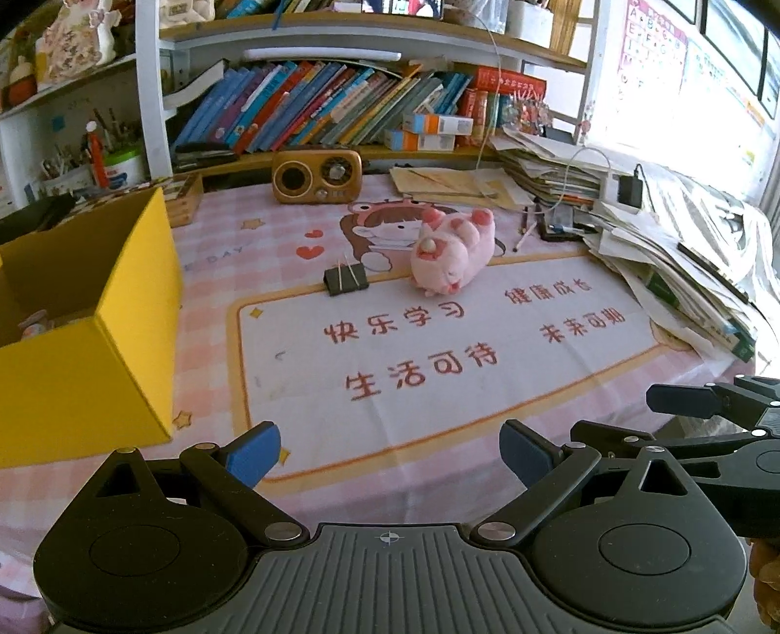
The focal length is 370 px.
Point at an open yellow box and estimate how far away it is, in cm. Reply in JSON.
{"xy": [93, 332], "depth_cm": 14.5}
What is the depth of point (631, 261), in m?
0.446
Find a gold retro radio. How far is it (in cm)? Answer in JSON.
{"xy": [317, 177], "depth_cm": 50.3}
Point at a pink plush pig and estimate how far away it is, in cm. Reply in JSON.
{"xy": [451, 254], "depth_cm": 33.4}
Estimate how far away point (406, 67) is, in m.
0.631
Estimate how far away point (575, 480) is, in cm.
7.4
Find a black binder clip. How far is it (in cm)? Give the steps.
Pixel: (345, 279)
Edges: (323, 280), (364, 269)
Size in pixels = sqrt((364 - 323)^2 + (280 - 269)^2) = 42 px
Physical size: about 4.5 cm
Depth = focal length * physical size / size in pixels = 370 * 4.5 / 42 = 39.6 cm
